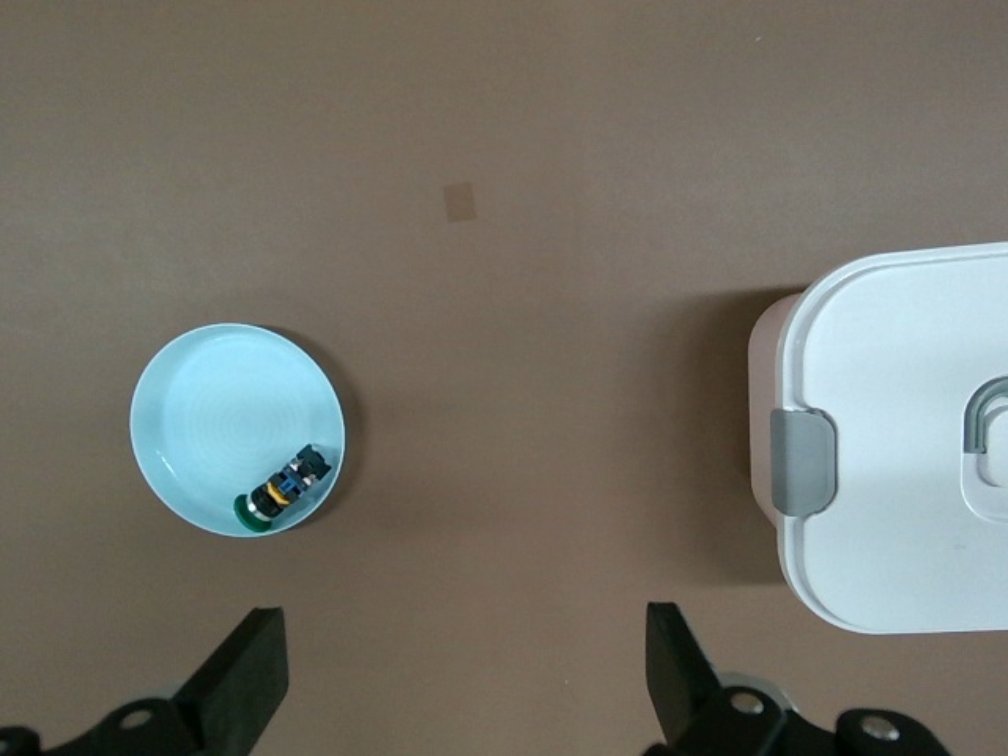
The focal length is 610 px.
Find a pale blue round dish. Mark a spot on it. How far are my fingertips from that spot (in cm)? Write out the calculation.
Where the fingertips would meet: pixel (470, 615), depth ~ 16.4 cm
Pale blue round dish: pixel (232, 400), depth ~ 53.0 cm
Ahead = object depth - fingertip depth = 53.0 - 16.4 = 36.6 cm
Right of the fingertips ~ -23.1 cm
Down from the fingertips ~ -4.8 cm
Distance = sqrt(ahead**2 + right**2 + down**2) = sqrt(36.6**2 + (-23.1)**2 + (-4.8)**2) = 43.5 cm
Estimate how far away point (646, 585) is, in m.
0.539
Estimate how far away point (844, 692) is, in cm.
54.6
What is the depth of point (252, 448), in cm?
53.5
